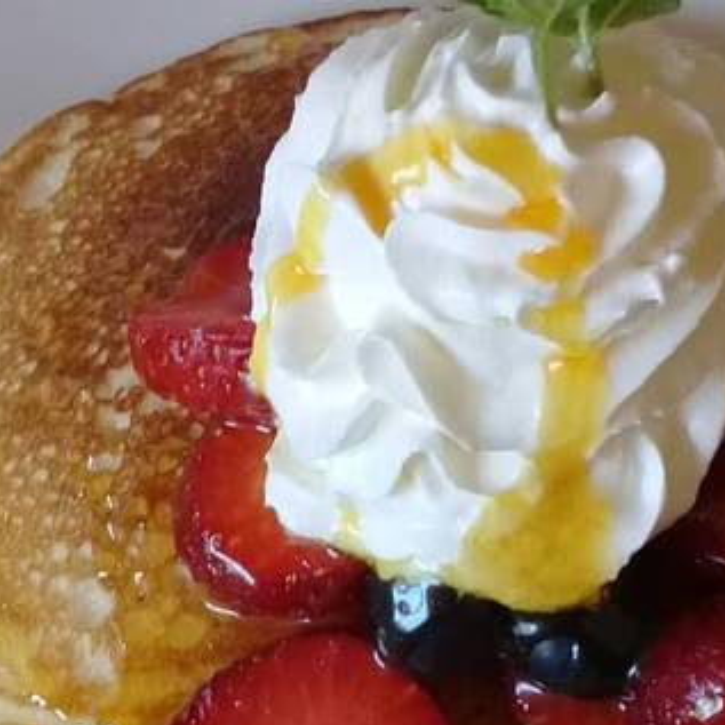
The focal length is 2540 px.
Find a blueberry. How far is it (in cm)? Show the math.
Position in the image: (577, 650)
Opposite edges: (511, 648), (639, 650)
Span in pixels = √((639 − 511)² + (650 − 648)²) = 128 px
True span ≈ 1.3 cm
Distance from the camera = focal length × true span ÷ span in pixels = 2540 × 1.3 ÷ 128 = 25.8 cm
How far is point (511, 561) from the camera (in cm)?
25.7
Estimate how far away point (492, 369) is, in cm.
24.6
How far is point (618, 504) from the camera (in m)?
0.254
